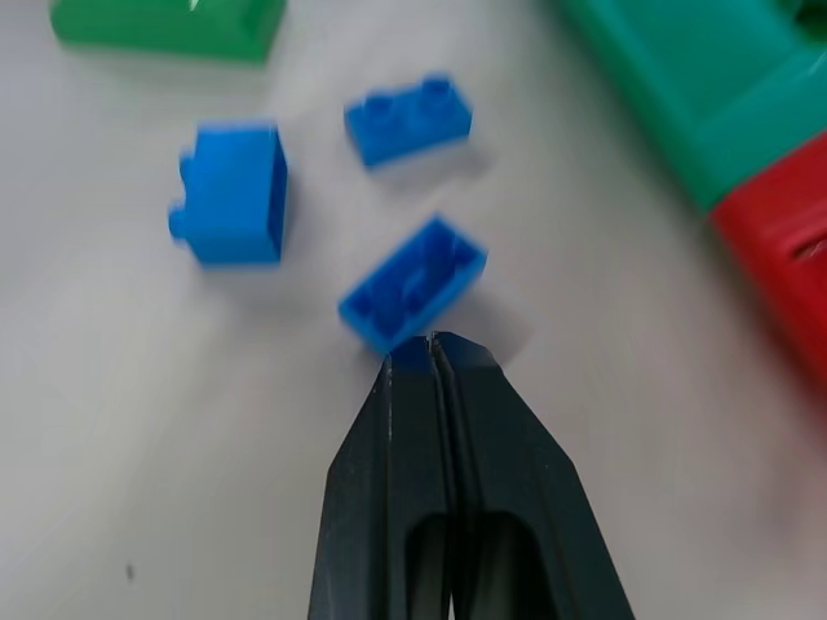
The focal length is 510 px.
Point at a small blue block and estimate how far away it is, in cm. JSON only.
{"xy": [415, 284], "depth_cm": 11.0}
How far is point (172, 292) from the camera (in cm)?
12.2
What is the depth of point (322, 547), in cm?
6.0
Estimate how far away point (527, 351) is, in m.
0.114
